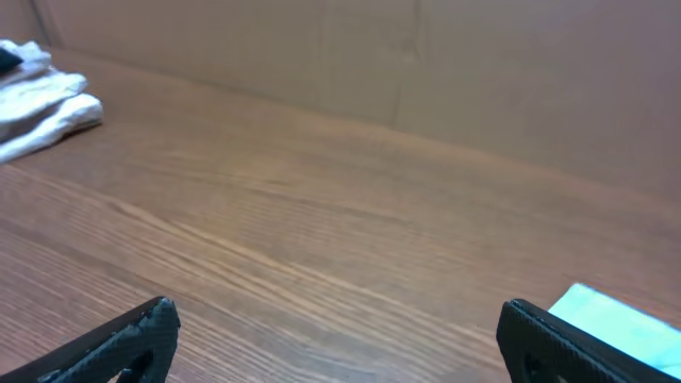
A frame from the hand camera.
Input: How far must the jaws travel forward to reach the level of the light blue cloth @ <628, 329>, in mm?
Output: 162 mm
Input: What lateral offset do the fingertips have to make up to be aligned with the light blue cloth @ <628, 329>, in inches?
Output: 10 in right
